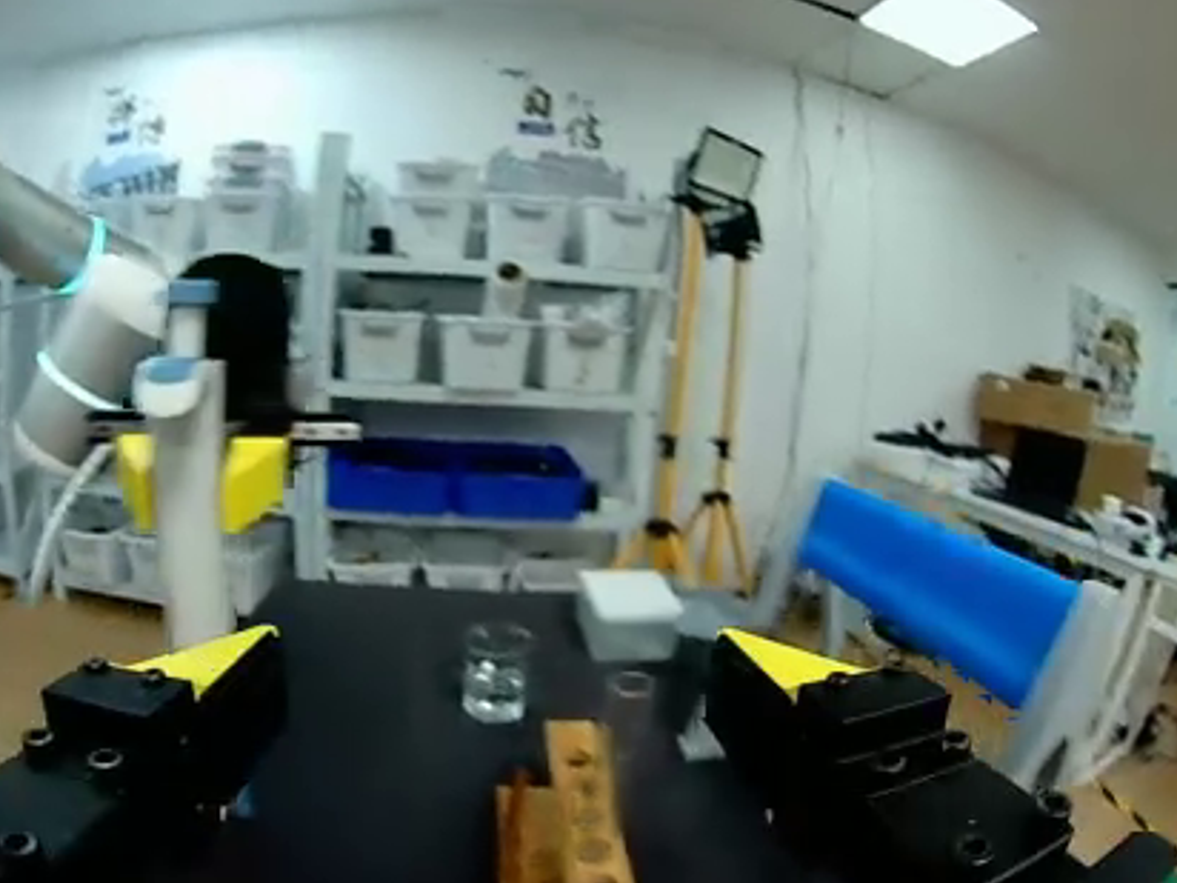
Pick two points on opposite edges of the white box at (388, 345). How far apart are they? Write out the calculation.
True size ≈ 24.7 cm
Edge pixels: (344, 345), (418, 345)
Apparent size = 418 − 344 = 74 px
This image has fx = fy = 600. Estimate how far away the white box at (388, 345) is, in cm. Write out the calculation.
Distance = focal length × true size / apparent size = 600 × 24.7 / 74 = 200.3 cm
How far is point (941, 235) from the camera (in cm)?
248.1
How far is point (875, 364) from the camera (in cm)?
255.2
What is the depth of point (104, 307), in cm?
36.2
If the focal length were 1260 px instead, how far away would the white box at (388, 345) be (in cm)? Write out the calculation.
Distance = focal length × true size / apparent size = 1260 × 24.7 / 74 = 420.6 cm
